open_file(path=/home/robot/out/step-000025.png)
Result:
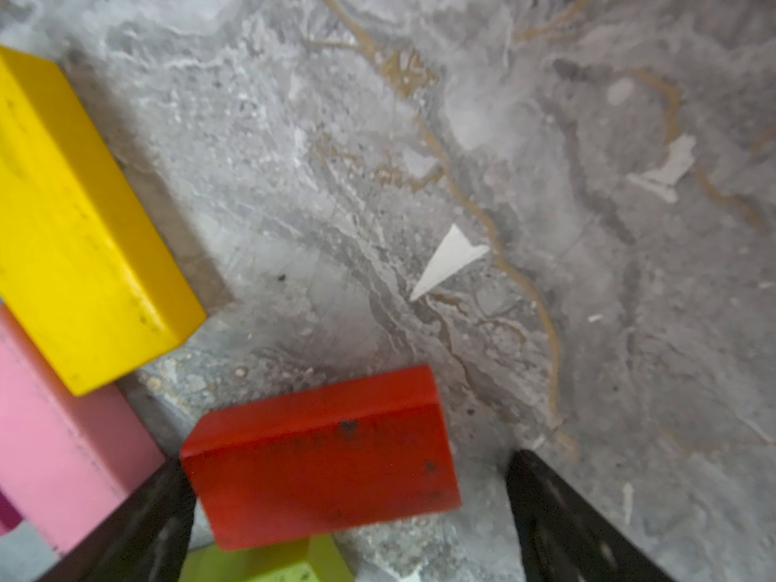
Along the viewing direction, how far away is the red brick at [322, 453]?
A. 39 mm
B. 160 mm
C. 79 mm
C. 79 mm

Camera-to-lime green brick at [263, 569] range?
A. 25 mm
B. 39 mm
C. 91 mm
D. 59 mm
C. 91 mm

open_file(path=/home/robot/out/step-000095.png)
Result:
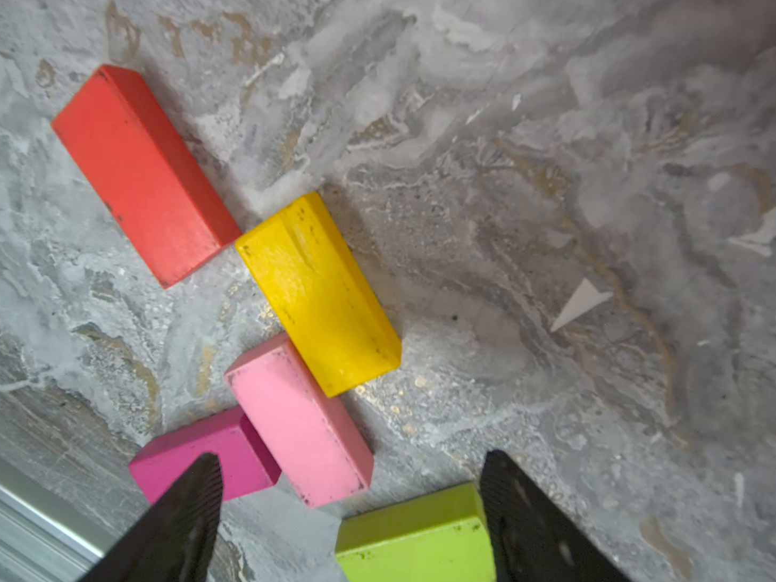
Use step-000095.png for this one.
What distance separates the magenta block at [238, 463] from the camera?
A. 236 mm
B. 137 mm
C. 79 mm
B. 137 mm

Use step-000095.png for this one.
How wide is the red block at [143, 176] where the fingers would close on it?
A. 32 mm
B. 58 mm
A. 32 mm

